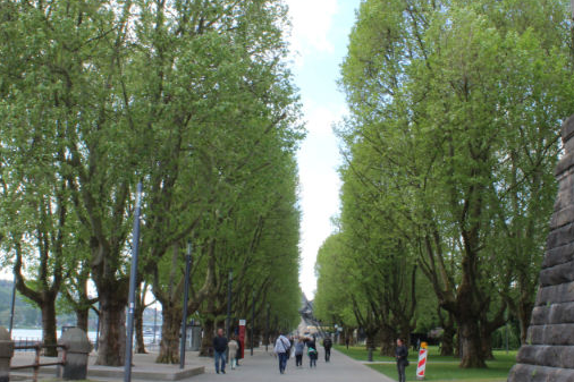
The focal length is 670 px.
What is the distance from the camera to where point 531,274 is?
2778 centimetres

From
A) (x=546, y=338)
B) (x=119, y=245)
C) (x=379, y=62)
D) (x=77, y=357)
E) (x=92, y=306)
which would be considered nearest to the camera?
(x=546, y=338)

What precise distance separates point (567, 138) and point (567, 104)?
9.41 m

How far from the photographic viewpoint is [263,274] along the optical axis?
5499cm

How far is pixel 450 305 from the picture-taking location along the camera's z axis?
28621 mm

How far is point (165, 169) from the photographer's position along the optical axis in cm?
2181

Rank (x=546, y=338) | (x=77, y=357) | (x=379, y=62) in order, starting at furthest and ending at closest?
(x=379, y=62), (x=77, y=357), (x=546, y=338)

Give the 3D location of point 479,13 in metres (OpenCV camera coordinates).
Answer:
(8.00, -7.41, 27.53)

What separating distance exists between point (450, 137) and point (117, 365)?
47.8 ft

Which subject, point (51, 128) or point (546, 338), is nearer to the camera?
point (546, 338)

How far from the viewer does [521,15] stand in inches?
1085

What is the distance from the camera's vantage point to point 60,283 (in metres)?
31.5

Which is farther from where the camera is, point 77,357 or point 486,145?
point 486,145

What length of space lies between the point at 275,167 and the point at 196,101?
610cm

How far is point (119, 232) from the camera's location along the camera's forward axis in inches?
856

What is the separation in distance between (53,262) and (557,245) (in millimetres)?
22841

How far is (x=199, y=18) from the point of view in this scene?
24060 mm

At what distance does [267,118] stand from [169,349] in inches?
430

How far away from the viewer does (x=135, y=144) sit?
20843 mm

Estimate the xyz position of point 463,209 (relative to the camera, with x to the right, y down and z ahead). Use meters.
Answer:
(7.01, 0.72, 26.57)

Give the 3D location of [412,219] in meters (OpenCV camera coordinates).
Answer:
(4.90, 1.10, 26.24)

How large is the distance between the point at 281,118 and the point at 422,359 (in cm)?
1071
